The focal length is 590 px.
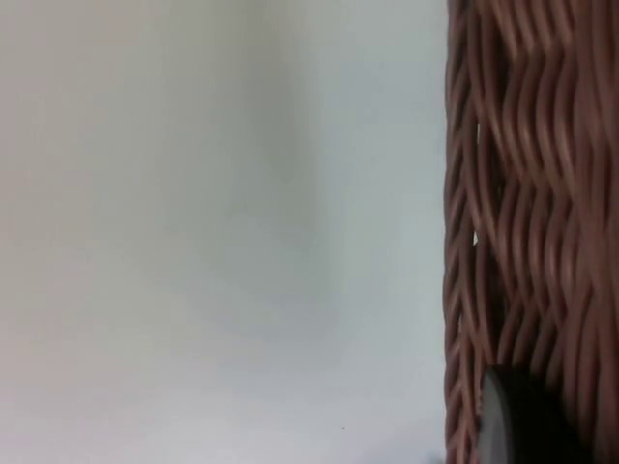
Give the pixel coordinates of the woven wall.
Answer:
[522, 193]

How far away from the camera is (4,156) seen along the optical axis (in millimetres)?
310

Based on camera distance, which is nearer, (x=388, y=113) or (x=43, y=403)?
(x=43, y=403)

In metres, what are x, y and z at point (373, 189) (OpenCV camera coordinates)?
(0.042, -0.037, 0.410)

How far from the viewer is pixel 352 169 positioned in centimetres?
40.3

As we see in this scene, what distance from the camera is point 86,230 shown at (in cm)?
32.7

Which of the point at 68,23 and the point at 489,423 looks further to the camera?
the point at 68,23

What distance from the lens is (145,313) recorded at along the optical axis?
0.340m

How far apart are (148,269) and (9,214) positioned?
0.250 ft

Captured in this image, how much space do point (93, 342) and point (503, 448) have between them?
266mm

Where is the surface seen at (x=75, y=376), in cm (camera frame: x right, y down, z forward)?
(-12.8, 7.2, 32.3)

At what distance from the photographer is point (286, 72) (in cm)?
38.3

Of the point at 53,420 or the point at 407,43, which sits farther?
the point at 407,43

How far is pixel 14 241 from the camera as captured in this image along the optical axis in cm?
31.1

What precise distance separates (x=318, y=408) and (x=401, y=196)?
15.6 centimetres

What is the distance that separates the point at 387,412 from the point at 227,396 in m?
0.117

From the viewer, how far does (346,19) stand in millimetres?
404

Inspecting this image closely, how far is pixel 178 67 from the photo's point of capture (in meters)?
0.351
